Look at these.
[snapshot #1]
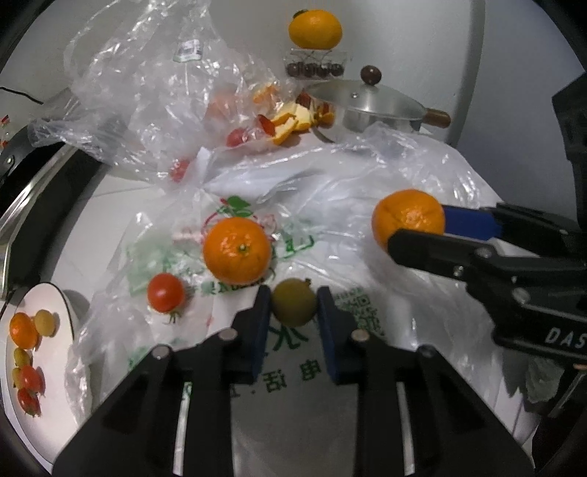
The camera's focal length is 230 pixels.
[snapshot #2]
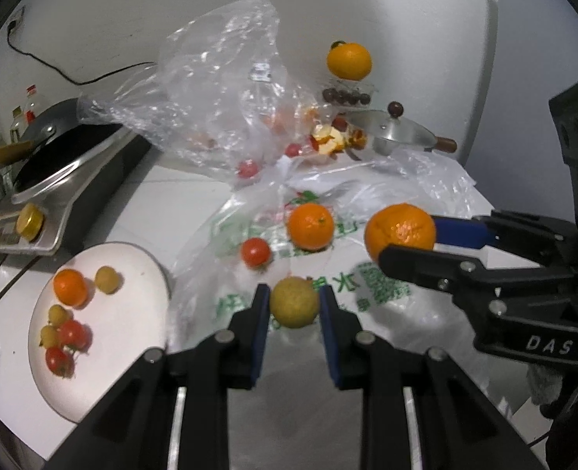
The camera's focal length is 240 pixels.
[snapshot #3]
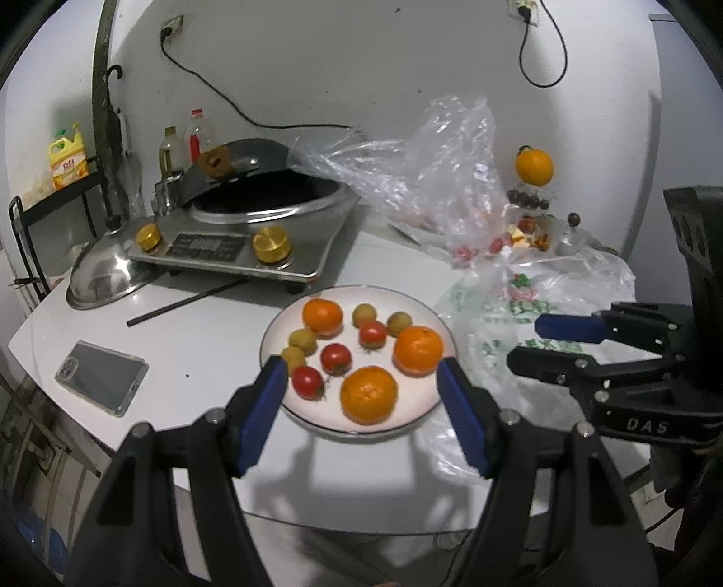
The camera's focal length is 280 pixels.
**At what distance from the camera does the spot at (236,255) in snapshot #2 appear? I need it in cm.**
21.9 cm

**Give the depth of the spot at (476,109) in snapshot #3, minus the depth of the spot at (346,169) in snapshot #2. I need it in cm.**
10.9 cm

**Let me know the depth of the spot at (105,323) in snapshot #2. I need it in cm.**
15.7 cm

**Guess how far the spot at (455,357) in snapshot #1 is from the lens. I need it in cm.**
10.8 cm

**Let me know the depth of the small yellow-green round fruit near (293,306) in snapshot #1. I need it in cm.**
10.7 cm

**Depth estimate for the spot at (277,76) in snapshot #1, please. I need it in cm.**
29.8 cm

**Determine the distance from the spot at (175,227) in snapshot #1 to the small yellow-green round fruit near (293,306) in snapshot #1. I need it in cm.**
10.6 cm

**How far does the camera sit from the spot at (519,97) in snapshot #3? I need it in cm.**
49.1 cm

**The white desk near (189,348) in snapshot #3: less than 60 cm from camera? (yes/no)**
yes

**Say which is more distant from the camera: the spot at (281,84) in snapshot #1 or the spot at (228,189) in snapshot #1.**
the spot at (281,84) in snapshot #1

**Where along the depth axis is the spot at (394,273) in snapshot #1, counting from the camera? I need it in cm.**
15.2 cm

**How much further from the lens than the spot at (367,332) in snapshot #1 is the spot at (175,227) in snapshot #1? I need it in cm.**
7.5 cm

